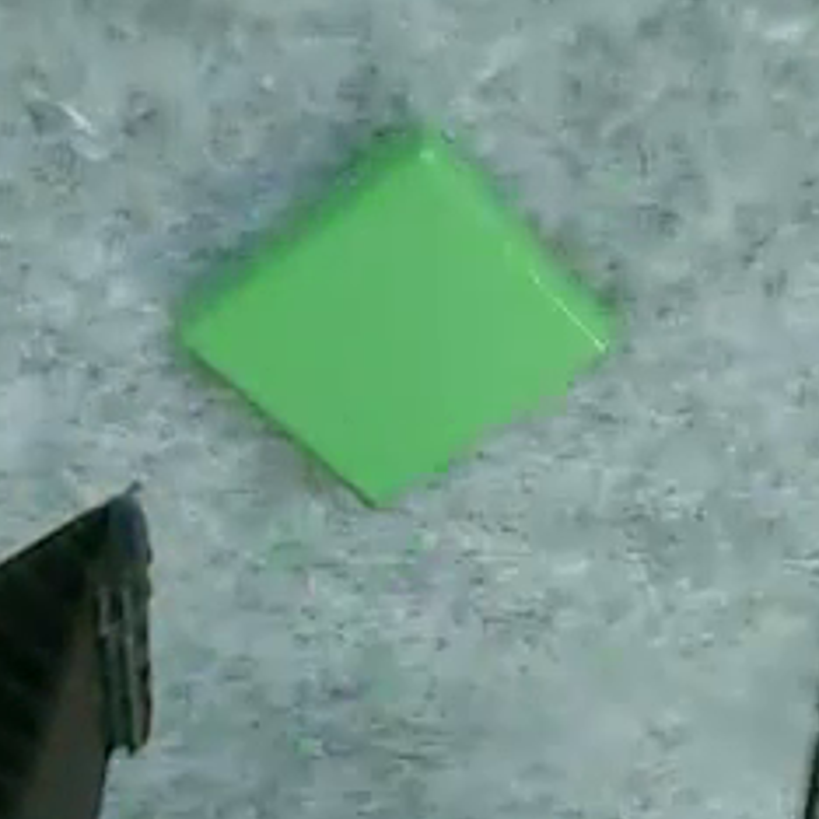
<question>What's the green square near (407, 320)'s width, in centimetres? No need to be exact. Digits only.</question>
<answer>3</answer>
